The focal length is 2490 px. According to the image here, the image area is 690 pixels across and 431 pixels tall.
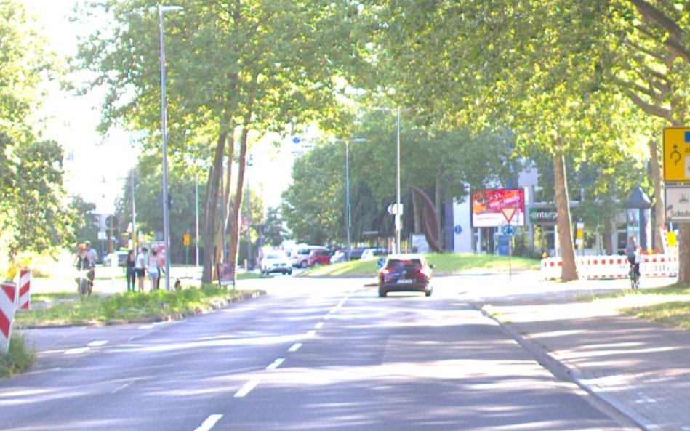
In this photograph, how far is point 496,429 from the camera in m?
23.4

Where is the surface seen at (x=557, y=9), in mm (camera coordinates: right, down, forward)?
(4564, -4399, 53497)

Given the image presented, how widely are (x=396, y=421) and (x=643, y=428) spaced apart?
95.5 inches

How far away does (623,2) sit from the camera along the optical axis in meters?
46.1

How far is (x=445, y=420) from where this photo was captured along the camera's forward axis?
24.4 meters

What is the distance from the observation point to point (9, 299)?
35275 mm

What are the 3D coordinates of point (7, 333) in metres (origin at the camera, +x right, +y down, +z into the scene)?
(-4.71, 1.64, 35.09)

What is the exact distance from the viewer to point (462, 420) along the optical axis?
24472 millimetres

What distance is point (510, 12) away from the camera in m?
51.6

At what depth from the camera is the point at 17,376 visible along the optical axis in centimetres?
3271

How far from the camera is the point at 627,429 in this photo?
23.4 metres

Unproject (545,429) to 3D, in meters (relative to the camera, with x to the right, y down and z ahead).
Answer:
(1.89, 2.01, 23.43)

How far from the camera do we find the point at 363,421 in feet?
80.0
